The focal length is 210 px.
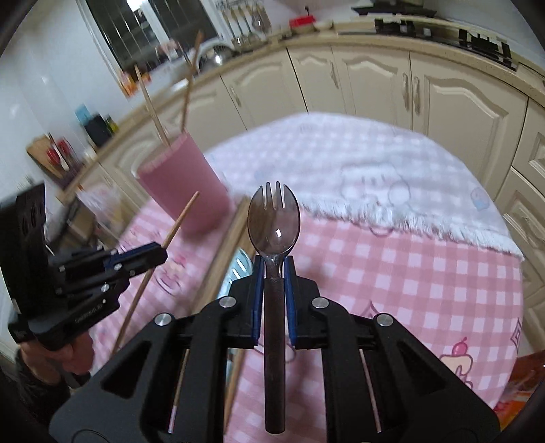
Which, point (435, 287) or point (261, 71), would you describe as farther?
point (261, 71)

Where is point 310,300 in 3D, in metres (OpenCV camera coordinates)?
(0.015, 0.038, 0.082)

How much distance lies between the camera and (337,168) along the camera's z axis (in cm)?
23.9

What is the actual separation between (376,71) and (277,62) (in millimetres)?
648

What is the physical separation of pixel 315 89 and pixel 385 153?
1.020 m

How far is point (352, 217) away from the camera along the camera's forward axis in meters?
0.190

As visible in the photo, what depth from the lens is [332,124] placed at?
0.304 metres

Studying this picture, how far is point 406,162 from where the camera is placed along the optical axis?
8.14 inches

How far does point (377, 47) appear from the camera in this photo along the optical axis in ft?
1.653

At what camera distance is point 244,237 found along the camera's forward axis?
221 millimetres

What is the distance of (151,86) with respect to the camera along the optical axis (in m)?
1.210

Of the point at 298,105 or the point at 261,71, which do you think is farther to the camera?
the point at 298,105

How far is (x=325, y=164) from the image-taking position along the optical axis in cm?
25.0

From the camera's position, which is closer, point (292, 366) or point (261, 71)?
point (292, 366)

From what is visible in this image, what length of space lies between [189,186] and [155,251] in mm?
79

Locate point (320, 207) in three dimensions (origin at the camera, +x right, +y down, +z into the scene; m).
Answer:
(0.046, -0.003, 0.210)

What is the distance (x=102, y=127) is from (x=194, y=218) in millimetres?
1364
